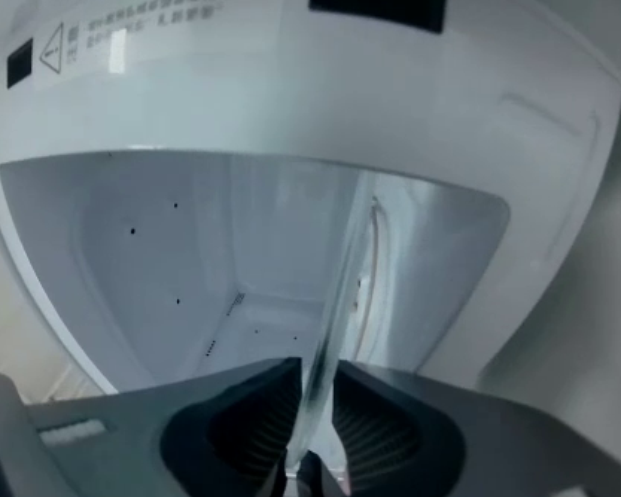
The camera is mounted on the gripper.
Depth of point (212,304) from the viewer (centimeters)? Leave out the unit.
29.2
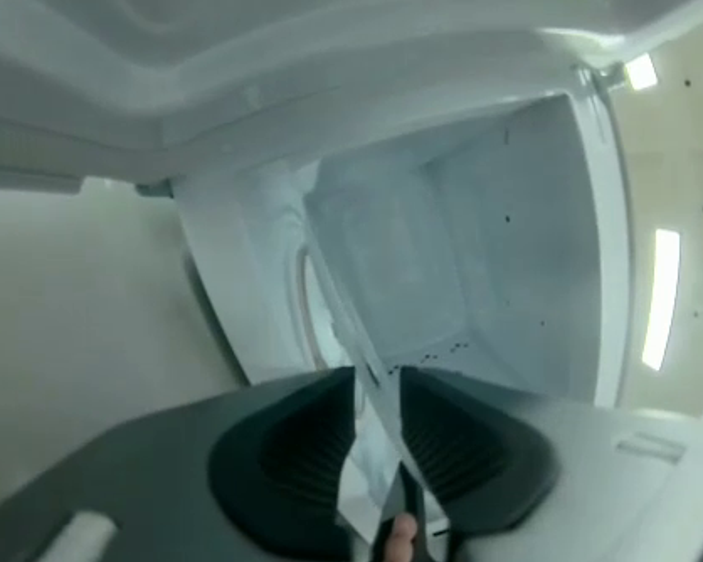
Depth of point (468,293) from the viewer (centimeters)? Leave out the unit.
35.1
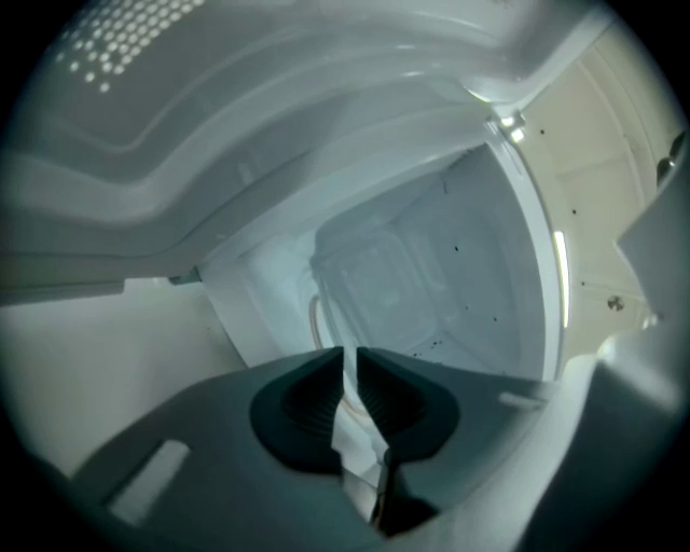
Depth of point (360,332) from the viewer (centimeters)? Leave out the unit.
32.8
